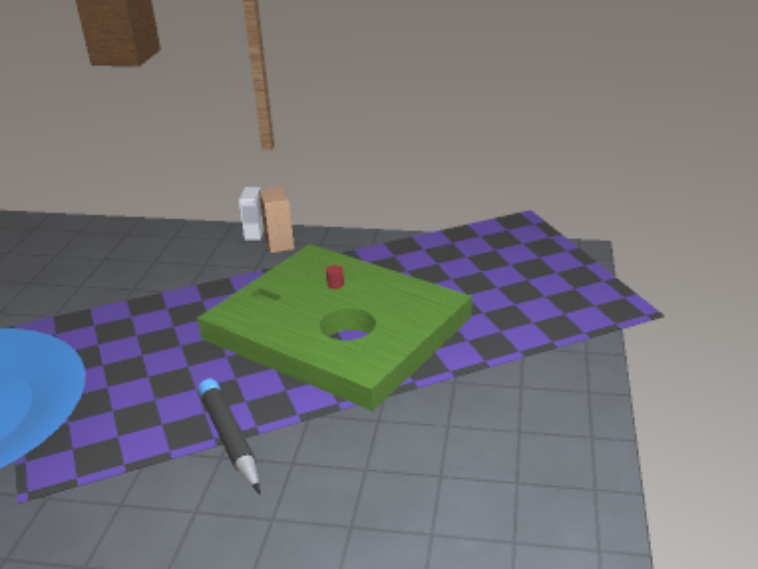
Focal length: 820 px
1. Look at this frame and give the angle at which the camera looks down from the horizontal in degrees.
31
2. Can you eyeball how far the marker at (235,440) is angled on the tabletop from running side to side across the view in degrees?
65
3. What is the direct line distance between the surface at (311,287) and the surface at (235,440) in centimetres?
22.0
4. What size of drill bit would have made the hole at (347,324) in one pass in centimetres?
5.3
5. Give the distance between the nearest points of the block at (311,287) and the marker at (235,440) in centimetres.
5.1
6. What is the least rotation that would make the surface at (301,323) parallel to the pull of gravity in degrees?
90
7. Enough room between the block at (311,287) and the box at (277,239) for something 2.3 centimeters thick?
Yes.
